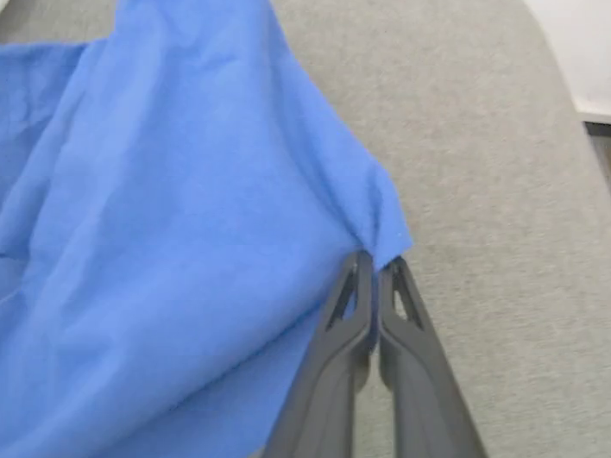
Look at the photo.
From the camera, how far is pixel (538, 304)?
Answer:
0.198m
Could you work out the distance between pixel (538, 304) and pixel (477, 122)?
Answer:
0.108m
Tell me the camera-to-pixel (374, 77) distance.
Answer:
0.231m
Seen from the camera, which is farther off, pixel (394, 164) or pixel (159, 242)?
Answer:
pixel (394, 164)
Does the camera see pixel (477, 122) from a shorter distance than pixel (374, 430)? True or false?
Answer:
false
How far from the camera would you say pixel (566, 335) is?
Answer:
0.195m
